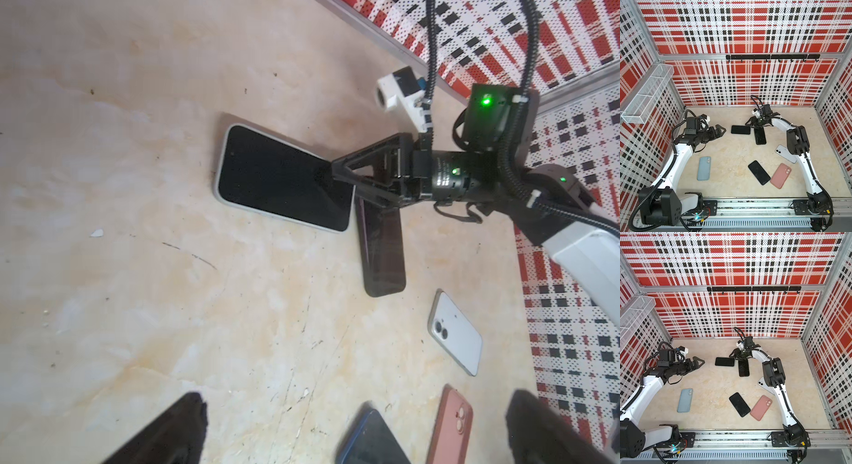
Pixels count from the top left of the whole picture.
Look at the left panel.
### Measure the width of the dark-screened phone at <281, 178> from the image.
About 7.9 cm

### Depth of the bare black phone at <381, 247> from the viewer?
About 41.1 cm

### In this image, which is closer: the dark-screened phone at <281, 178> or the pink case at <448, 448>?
The dark-screened phone

